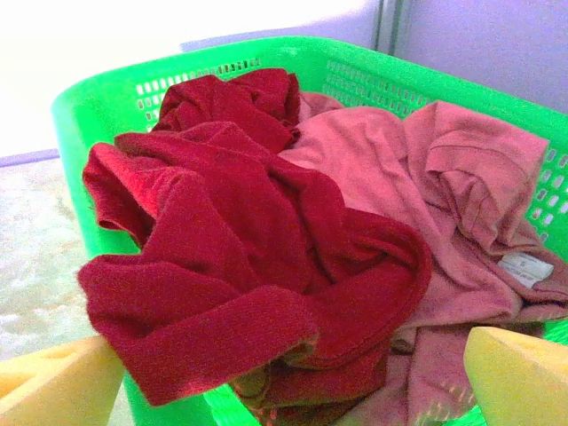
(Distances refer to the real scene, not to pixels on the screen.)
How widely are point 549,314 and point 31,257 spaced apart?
0.343 meters

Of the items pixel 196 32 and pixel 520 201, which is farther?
pixel 196 32

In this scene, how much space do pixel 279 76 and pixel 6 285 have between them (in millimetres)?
260

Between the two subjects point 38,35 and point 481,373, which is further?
point 38,35

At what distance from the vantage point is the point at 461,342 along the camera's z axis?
152 mm

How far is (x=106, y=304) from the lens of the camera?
0.080 metres

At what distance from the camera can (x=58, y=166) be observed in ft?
1.221

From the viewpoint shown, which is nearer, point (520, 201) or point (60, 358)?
point (60, 358)

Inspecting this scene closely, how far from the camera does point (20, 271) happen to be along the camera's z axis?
25.9 cm

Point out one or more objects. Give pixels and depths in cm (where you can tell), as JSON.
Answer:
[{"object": "salmon-pink cloth t-shirt", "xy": [444, 177]}, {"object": "crumpled dark red cloth t-shirt", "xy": [240, 223]}, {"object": "green plastic lattice basket", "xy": [223, 53], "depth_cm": 29.1}]

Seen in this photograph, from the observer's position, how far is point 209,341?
76 millimetres

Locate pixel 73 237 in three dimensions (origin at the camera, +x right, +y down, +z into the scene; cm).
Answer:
(-17.8, 2.0, 28.5)

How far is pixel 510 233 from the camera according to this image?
17.5cm

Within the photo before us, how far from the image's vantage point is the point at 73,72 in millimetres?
372

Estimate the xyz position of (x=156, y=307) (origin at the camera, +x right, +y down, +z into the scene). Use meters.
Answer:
(-0.031, 0.022, 0.082)

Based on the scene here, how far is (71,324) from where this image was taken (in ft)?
0.732

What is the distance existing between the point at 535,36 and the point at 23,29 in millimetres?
468

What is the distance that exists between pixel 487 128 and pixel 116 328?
195 millimetres
